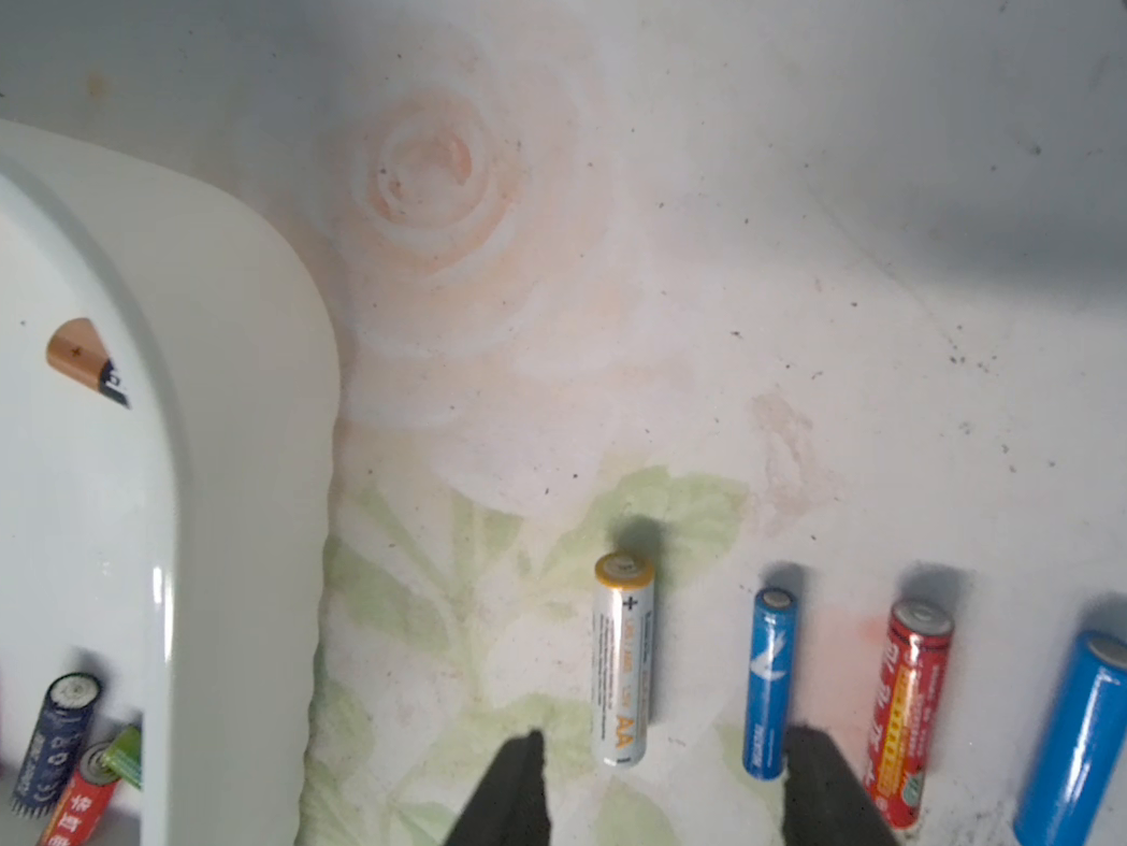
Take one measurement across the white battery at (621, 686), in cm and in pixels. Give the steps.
Physical span ≈ 5.1 cm
Edges: (619, 767), (625, 552)
Span in the image = √((625 - 619)² + (767 - 552)²) = 215 px
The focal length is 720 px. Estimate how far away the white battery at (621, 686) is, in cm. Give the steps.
Distance from the camera = focal length · physical span / span in the image = 720 · 5.1 / 215 = 17.1 cm
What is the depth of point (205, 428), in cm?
12.3
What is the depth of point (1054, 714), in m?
0.166
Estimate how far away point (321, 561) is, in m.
0.197
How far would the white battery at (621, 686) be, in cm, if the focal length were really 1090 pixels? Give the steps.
Distance from the camera = focal length · physical span / span in the image = 1090 · 5.1 / 215 = 25.9 cm
